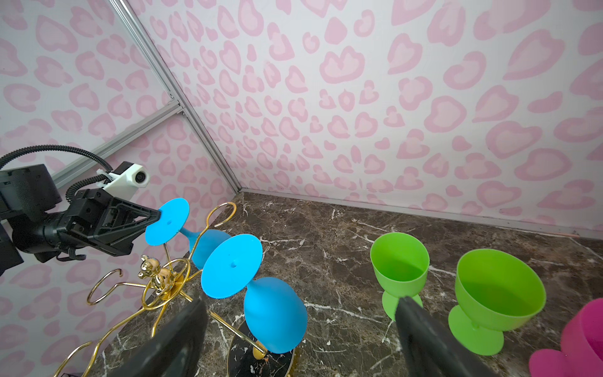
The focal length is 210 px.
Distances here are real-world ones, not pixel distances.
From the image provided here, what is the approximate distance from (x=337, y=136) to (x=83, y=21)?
734 mm

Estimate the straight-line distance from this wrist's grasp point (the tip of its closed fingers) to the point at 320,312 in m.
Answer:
0.430

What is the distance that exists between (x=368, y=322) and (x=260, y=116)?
0.579m

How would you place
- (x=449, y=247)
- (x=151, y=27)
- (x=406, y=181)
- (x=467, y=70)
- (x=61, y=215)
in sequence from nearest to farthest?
(x=61, y=215), (x=467, y=70), (x=449, y=247), (x=406, y=181), (x=151, y=27)

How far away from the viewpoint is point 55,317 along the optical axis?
565mm

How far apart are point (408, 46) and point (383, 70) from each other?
0.179 ft

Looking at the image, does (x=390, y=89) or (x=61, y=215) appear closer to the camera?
(x=61, y=215)

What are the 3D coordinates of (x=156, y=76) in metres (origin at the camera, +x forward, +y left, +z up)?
(0.704, 0.477, 0.354)

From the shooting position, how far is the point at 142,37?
2.109 ft

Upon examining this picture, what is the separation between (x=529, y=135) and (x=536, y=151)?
0.118ft

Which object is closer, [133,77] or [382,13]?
[382,13]

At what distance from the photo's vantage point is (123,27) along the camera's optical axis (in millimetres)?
625

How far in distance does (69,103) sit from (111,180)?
396 mm

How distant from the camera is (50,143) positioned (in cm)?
53.3

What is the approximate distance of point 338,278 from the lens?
1.679ft

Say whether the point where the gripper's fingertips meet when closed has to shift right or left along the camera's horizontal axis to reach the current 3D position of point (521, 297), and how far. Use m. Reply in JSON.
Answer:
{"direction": "right", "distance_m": 0.290}

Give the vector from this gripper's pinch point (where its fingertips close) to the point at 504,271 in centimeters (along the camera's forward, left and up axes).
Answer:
(19.4, -28.2, -5.5)

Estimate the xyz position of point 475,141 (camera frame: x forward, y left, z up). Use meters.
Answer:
(0.423, -0.353, 0.091)

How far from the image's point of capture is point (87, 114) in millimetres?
582

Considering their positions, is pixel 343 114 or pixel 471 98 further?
pixel 343 114

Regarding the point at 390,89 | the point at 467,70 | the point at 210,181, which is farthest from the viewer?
the point at 210,181

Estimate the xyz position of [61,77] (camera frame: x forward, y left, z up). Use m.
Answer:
(0.537, 0.608, 0.269)

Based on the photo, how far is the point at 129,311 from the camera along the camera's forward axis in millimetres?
700

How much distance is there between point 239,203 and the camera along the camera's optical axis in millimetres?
883

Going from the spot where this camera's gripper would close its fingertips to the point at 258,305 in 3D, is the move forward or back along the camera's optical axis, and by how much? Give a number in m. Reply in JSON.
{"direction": "forward", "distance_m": 0.175}

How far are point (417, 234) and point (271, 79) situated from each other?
527mm

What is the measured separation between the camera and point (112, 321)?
0.664 meters
